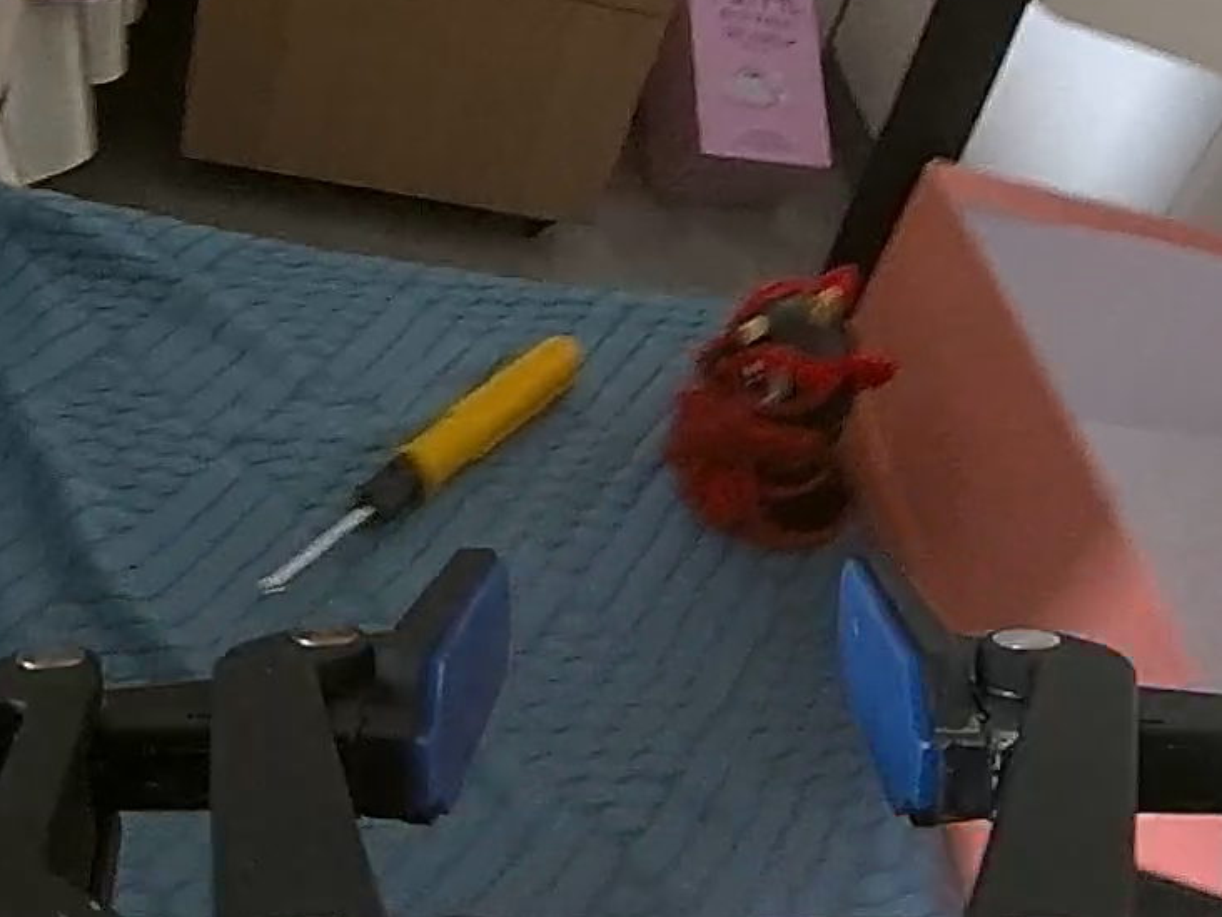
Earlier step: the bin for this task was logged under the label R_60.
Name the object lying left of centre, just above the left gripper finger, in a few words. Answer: a yellow-handled screwdriver
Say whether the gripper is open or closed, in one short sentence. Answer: The gripper is open.
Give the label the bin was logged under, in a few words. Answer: R_60
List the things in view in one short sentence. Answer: In view are a screwdriver, a red figurine, a blue cloth, a coral-pink box, a cardboard box, a pink printed card or packet, and the gripper's fingers.
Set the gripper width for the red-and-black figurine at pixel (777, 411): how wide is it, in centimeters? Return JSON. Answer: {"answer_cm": 5.8}
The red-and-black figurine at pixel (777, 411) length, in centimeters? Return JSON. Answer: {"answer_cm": 10.3}
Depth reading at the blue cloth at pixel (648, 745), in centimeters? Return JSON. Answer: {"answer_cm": 37.6}
